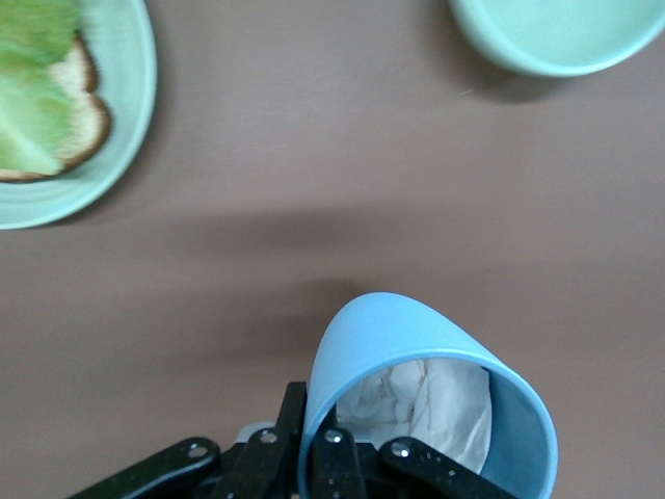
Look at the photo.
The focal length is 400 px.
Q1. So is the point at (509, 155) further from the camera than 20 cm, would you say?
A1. yep

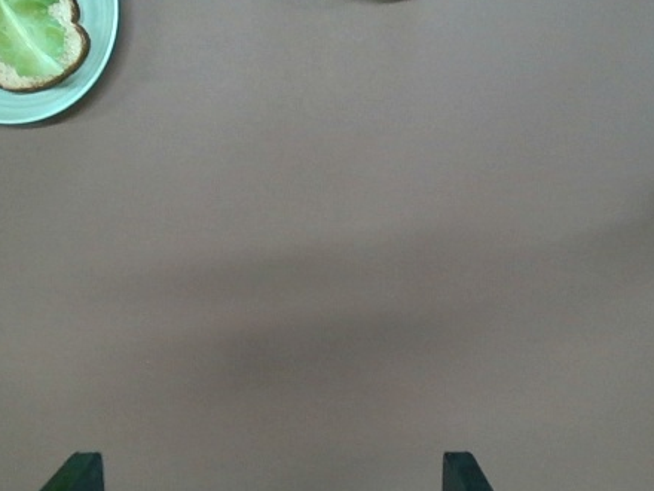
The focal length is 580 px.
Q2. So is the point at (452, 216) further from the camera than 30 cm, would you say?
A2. yep

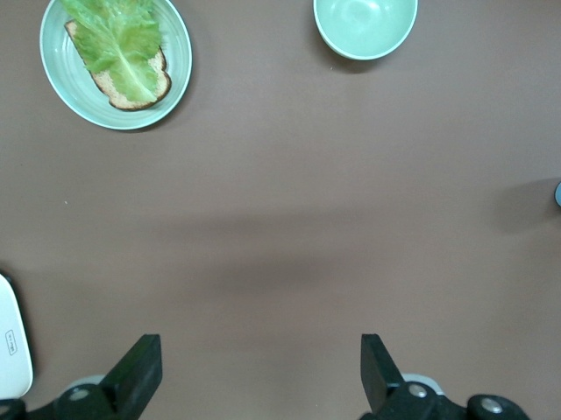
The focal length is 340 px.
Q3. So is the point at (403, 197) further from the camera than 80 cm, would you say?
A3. nope

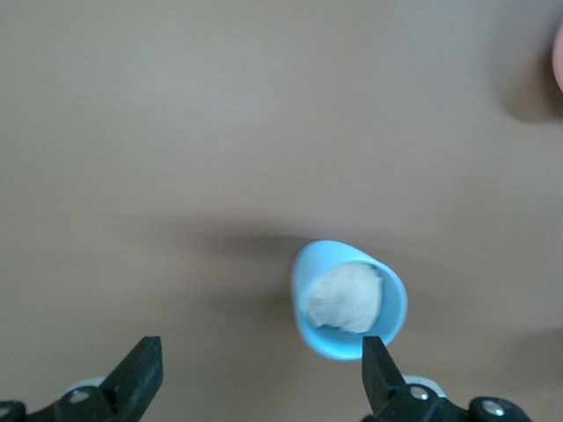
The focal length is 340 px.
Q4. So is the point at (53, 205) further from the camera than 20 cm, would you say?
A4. yep

